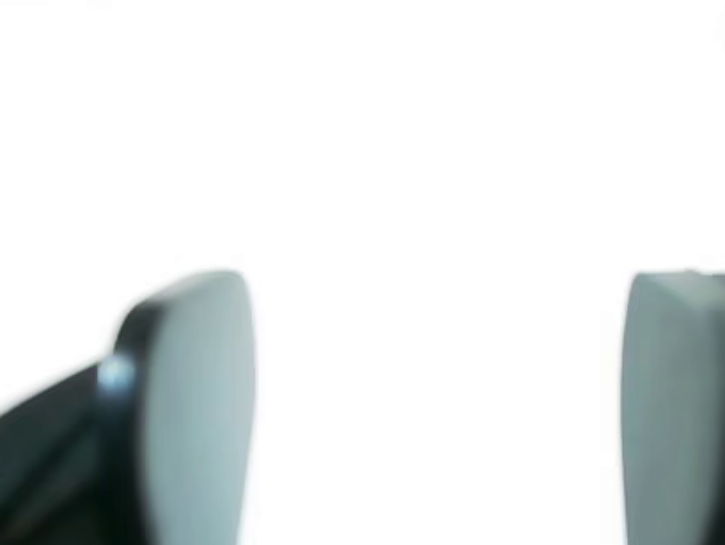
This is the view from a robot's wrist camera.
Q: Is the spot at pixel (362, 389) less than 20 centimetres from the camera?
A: No.
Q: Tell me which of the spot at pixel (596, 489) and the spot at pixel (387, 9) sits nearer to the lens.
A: The spot at pixel (596, 489).
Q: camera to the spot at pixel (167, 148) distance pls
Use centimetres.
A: 31.2 centimetres.
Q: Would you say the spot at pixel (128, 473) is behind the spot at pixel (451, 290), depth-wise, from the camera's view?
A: No.
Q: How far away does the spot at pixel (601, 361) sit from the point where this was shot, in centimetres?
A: 21.5 centimetres.
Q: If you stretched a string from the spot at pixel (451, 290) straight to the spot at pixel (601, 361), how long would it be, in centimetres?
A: 4.4 centimetres.
